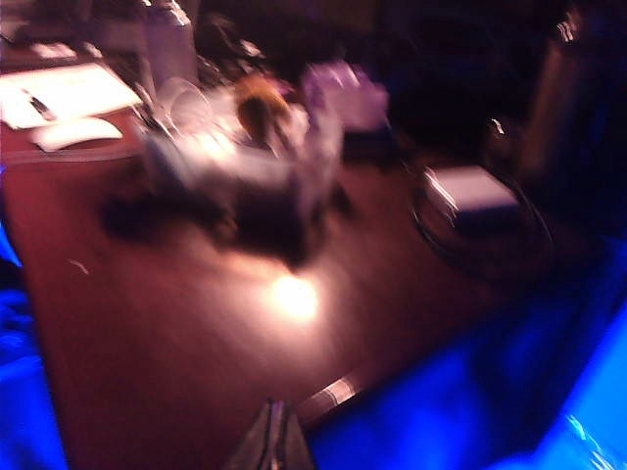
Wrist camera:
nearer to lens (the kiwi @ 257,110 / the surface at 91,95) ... The kiwi @ 257,110
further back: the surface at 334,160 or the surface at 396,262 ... The surface at 334,160
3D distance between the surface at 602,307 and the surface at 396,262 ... 216 millimeters
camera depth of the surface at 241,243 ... 476 millimeters
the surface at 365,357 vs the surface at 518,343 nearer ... The surface at 365,357
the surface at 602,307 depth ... 455 millimeters
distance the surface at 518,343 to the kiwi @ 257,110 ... 373 millimeters
